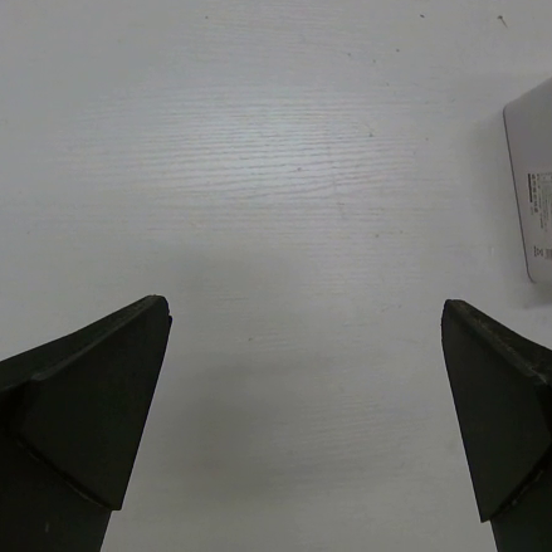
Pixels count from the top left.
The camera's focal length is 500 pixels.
left/right shift for the label: Right: 6 inches.
the label distance along gripper axis: 7 inches.
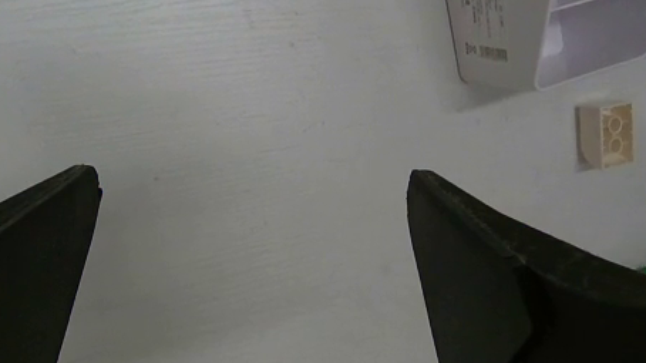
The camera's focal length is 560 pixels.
left/right shift for the small tan plastic brick: Right: 10 inches.
the small tan plastic brick distance along gripper axis: 7 inches.
